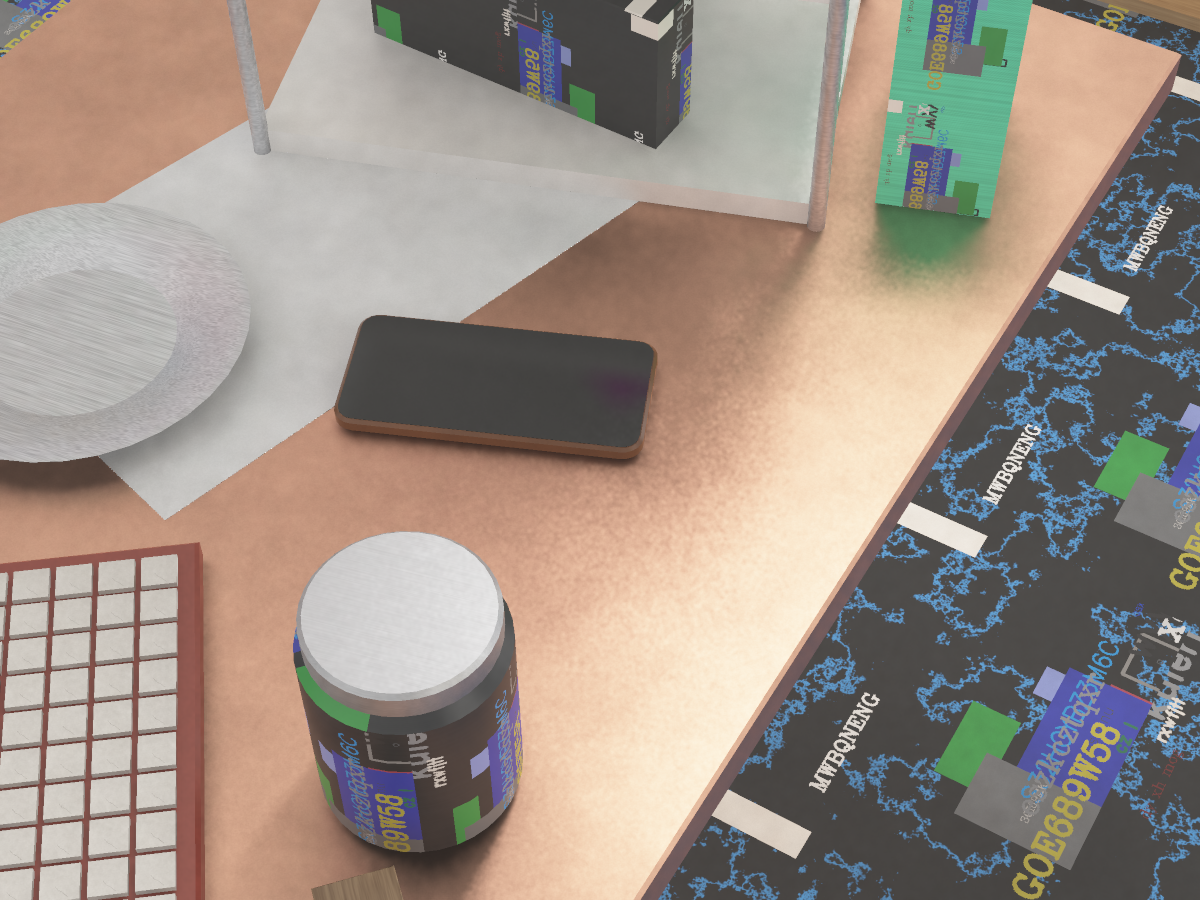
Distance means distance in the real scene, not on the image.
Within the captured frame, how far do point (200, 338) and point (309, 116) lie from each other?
0.552 feet

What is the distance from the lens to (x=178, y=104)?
3.716 feet

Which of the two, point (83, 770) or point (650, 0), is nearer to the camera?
point (83, 770)

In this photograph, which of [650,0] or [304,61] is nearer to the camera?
[650,0]

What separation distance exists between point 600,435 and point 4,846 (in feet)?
1.085

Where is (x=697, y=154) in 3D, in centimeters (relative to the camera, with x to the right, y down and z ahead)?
(5.3, -16.0, 108.0)

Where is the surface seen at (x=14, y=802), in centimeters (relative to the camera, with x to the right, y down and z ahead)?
(-24.2, 14.6, 82.4)

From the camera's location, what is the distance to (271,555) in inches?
36.48

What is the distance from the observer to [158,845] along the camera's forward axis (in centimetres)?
81.1

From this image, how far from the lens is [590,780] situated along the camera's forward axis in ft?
2.784

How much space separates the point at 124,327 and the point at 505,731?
1.141ft

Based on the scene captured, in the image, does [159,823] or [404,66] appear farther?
[404,66]

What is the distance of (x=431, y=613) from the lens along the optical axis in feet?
2.501

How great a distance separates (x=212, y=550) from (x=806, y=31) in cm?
46.9

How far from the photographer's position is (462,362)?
0.992 metres

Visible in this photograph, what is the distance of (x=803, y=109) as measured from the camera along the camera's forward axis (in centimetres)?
110.3

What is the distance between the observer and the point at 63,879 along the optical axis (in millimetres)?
801
